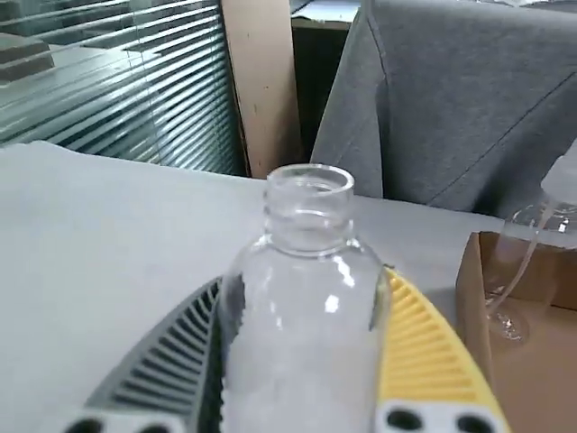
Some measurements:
(1) Tell me how far into the scene the point at (198,259) sits, measured from the camera.
Solution: The depth is 36.5 centimeters.
(2) Tell me how far into the scene the point at (430,172) sits, measured from the camera.
Solution: The depth is 38.6 centimeters.
(3) Tell me how far into the scene the point at (539,235) sits, measured from the camera.
Solution: The depth is 23.1 centimeters.
(4) Tell me how far into the scene the point at (16,185) sits, measured from the camera.
Solution: The depth is 49.1 centimeters.
(5) Tell me how far into the scene the point at (326,49) sits, measured from the camera.
Solution: The depth is 117.0 centimeters.
(6) Tell me how far into the scene the point at (87,94) sits, measured from the camera.
Solution: The depth is 63.6 centimeters.
